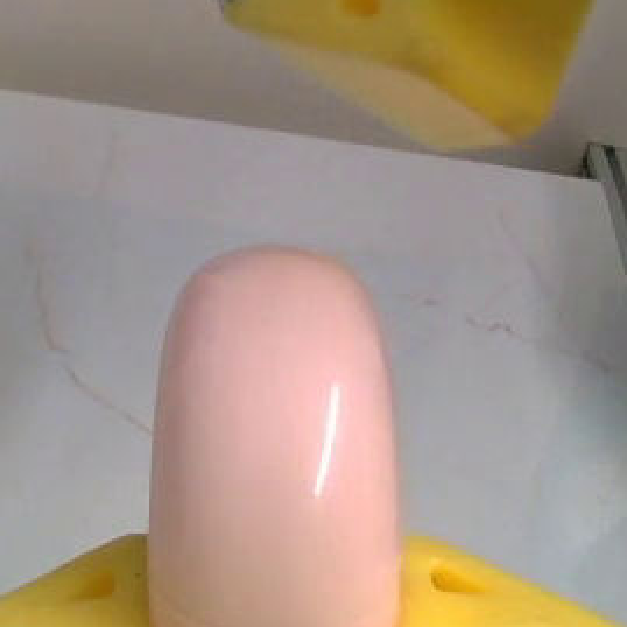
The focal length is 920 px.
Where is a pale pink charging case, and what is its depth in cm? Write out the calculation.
Pixel: (276, 511)
Opposite edges: (150, 522), (399, 522)
Apparent size = 399 - 150 = 249 px
Physical size ≈ 1.9 cm
Depth = focal length × physical size / apparent size = 920 × 1.9 / 249 = 7.0 cm
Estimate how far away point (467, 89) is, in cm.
8.3
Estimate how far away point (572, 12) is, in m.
0.110
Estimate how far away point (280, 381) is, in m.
0.070
